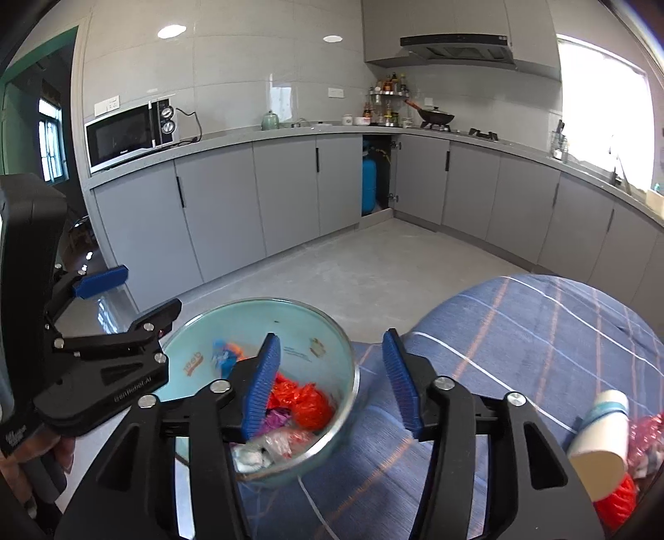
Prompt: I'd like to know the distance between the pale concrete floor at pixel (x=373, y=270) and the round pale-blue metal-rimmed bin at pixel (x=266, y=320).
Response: About 117.9 centimeters apart.

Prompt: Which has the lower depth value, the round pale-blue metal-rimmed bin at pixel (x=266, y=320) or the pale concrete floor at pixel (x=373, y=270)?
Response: The round pale-blue metal-rimmed bin is in front.

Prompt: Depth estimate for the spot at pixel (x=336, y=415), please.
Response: Close to 18.4 centimeters.

